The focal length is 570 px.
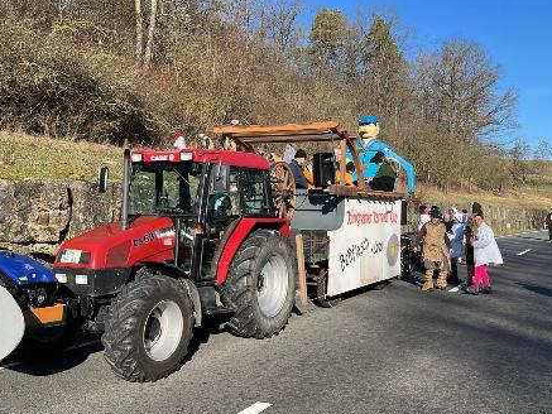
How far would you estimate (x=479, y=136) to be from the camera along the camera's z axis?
2073 inches

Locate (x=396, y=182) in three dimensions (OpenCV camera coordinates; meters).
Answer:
(2.38, -0.49, 11.33)

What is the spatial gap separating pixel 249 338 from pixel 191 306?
1500 millimetres

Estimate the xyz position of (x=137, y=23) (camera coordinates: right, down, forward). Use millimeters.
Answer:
(-5534, -7328, 23071)

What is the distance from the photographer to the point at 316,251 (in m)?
8.38

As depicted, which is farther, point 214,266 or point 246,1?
point 246,1

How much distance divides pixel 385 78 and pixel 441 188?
32.7ft

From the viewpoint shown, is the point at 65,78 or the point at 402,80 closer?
the point at 65,78

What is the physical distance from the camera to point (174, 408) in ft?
15.5

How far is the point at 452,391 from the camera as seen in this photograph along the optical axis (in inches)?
205

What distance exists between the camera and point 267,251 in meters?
6.91

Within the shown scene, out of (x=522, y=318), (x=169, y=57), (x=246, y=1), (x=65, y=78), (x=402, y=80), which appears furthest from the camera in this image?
(x=402, y=80)

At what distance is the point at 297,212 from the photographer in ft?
32.1

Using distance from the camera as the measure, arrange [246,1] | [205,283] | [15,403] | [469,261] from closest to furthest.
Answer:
[15,403] < [205,283] < [469,261] < [246,1]

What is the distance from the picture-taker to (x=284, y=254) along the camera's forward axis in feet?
24.1

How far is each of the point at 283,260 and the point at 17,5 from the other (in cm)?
1495

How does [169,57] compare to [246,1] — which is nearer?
[169,57]

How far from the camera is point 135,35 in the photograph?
23.9 m

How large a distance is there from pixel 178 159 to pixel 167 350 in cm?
209

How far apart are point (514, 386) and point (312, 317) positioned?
11.2ft

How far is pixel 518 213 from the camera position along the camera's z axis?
1774 inches

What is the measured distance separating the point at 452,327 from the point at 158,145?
1245cm

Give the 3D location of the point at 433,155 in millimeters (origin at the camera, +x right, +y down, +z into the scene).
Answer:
(11301, -3660, 40827)
